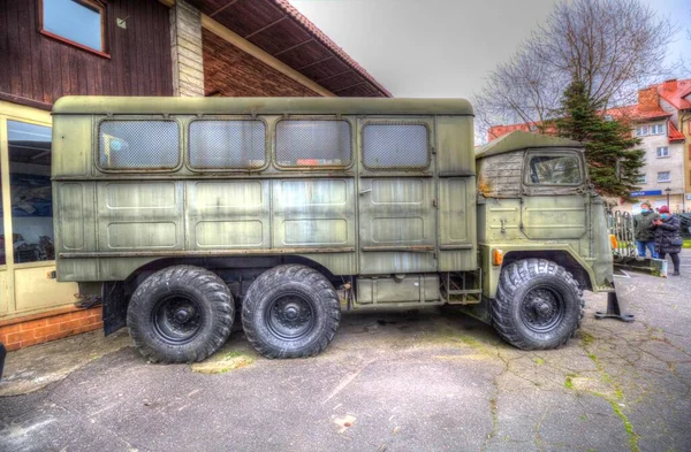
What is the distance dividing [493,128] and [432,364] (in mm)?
16392

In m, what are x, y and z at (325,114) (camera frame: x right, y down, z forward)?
(-0.25, -1.37, 3.86)

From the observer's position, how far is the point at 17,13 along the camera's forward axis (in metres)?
4.44

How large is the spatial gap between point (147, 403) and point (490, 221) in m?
4.32

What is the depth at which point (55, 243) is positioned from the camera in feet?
11.9

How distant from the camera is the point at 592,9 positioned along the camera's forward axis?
45.1 ft

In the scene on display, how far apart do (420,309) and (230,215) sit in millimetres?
3632

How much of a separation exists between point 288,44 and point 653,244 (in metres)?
11.3

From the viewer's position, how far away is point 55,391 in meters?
3.23

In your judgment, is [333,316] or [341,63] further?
[341,63]

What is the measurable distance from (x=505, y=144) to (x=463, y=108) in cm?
82

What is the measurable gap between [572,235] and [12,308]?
7.74m

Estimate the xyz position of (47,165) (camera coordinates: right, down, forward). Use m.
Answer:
(-4.54, -0.93, 4.80)

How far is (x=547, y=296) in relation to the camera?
404 cm

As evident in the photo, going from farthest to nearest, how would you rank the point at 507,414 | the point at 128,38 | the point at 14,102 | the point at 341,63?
the point at 341,63 → the point at 128,38 → the point at 14,102 → the point at 507,414

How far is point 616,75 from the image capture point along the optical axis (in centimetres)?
1383

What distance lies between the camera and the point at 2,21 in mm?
4316

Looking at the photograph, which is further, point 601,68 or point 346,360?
point 601,68

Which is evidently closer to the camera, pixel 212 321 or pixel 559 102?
pixel 212 321

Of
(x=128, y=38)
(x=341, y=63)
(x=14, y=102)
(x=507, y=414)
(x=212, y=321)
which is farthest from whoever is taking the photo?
(x=341, y=63)

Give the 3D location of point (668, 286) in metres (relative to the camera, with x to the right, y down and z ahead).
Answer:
(7.24, 1.37, 7.06)

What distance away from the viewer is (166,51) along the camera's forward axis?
6.11m

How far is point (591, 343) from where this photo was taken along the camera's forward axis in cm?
413
